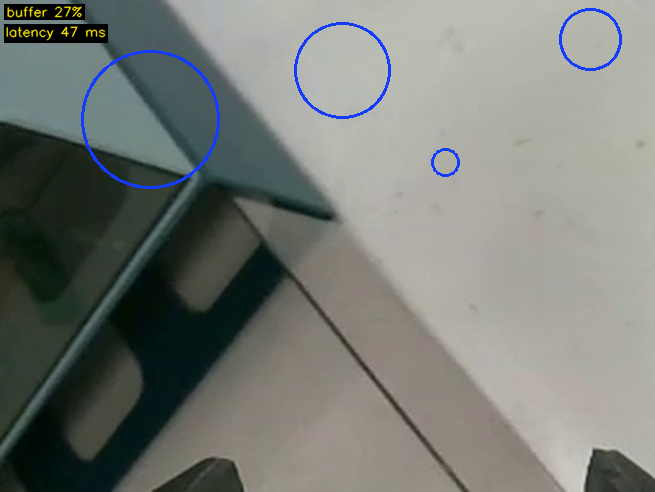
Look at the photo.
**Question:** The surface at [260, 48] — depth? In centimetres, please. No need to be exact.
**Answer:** 43 cm

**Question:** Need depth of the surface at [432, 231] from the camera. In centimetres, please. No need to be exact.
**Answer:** 36 cm

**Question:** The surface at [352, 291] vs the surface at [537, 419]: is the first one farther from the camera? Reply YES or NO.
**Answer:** YES

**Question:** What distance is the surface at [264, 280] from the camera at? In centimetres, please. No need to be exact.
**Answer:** 40 cm

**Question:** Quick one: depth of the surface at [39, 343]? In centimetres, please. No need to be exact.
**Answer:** 34 cm

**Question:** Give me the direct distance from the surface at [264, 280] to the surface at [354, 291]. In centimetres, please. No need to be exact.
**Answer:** 5 cm

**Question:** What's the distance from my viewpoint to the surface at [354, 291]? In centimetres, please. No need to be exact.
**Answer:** 38 cm

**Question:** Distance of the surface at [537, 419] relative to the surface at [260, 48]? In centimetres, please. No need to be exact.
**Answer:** 22 cm

